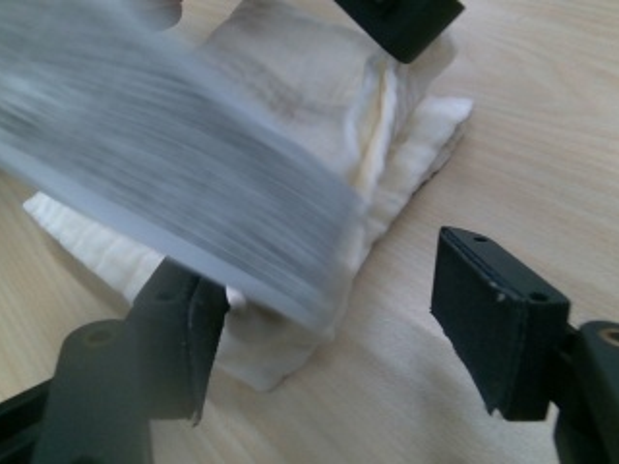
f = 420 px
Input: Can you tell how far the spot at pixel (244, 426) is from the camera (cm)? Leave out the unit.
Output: 12.5
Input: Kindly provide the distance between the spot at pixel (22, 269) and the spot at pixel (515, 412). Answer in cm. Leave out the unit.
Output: 18.6
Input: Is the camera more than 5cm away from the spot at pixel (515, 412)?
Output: yes
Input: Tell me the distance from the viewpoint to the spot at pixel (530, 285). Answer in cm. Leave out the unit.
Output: 7.2
